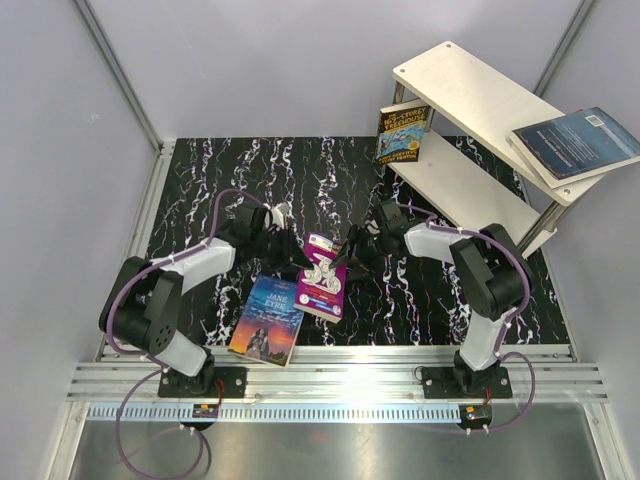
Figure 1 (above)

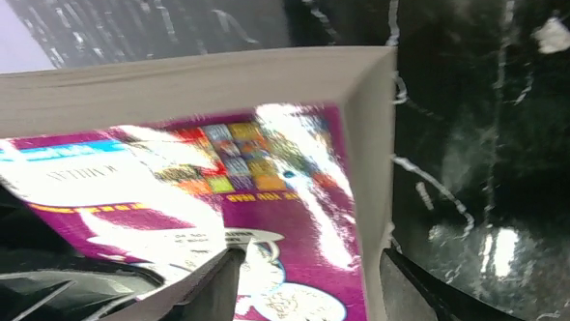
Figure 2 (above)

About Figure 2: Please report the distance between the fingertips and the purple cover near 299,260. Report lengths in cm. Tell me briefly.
From the fingertips, the distance to the purple cover near 299,260 comes to 1.7 centimeters.
